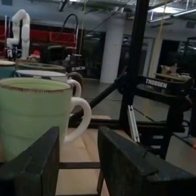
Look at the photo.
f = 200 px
distance camera to the green mug seen at [32, 115]:
0.6 feet.
distance camera to the spot at [184, 48]:
18.3 feet.
distance camera to the spot at [97, 44]:
17.2 feet.
